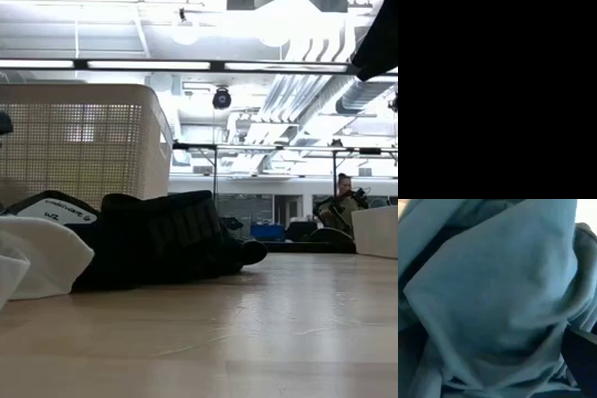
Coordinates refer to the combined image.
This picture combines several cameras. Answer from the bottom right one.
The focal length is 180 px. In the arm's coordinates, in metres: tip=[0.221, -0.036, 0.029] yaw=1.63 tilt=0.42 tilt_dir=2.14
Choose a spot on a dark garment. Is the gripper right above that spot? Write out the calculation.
Dark garment: at (500, 304)
Going straight down, the gripper lands at: (490, 331)
Error right in the image ≈ -0.004 m
Error up in the image ≈ 0.020 m
Image right, in the arm's axes = (cos(yaw), sin(yaw)) = (cos(1.63), sin(1.63)) = (-0.059, 0.998)
Image up, in the arm's axes = (-sin(yaw), cos(yaw)) = (-0.998, -0.059)
Move = error right · image right + error up · image up = -0.004 · (-0.059, 0.998) + 0.020 · (-0.998, -0.059) = (-0.020, -0.005) m
Target = tip + move = (0.221, -0.036) + (-0.020, -0.005) = (0.201, -0.041) m
Length of the move = √((-0.020)² + (-0.005)²) = 0.021 m
Lined up (within 0.02 m)? 0.021 ≥ 0.02, so no
